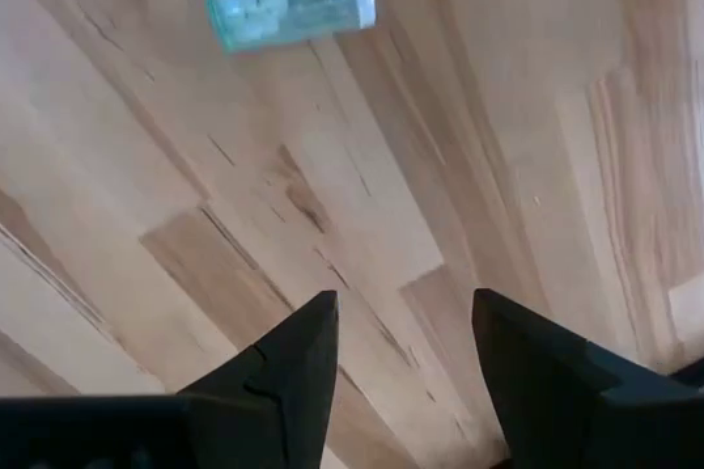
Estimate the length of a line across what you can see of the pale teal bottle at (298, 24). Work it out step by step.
Actual size ≈ 6.7 cm
Edge pixels: (212, 24), (373, 24)
Size in pixels = 373 − 212 = 161 px
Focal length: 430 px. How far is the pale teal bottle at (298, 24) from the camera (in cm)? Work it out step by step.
Depth = focal length × actual size / size in pixels = 430 × 6.7 / 161 = 17.9 cm
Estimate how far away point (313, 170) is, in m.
0.211
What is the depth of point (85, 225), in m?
0.201
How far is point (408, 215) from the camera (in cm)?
23.3
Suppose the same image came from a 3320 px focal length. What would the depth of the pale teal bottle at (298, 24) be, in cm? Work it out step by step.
Depth = focal length × actual size / size in pixels = 3320 × 6.7 / 161 = 138.2 cm
